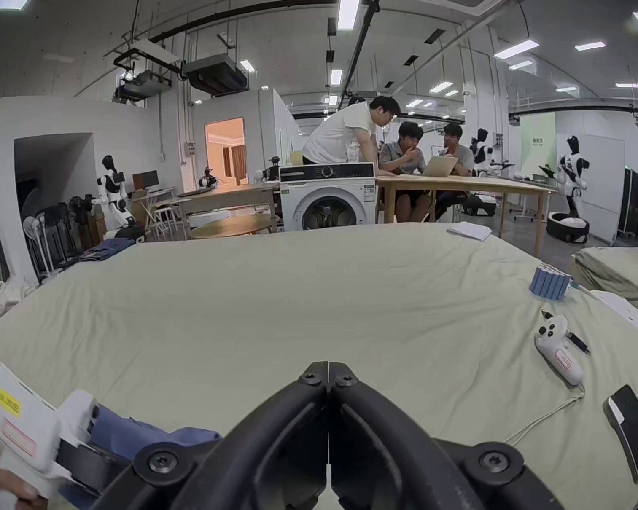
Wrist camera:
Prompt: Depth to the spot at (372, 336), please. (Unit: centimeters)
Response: about 35.4 cm

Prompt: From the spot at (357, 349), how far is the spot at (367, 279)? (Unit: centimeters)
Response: about 22.8 cm

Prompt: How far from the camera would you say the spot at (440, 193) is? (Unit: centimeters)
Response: about 212.5 cm

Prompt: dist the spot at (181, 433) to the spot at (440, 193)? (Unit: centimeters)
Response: about 249.9 cm

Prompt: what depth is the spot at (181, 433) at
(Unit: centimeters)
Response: about 19.3 cm

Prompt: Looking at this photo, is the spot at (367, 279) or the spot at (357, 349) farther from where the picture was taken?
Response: the spot at (367, 279)

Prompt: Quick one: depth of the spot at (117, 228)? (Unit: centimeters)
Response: about 292.4 cm

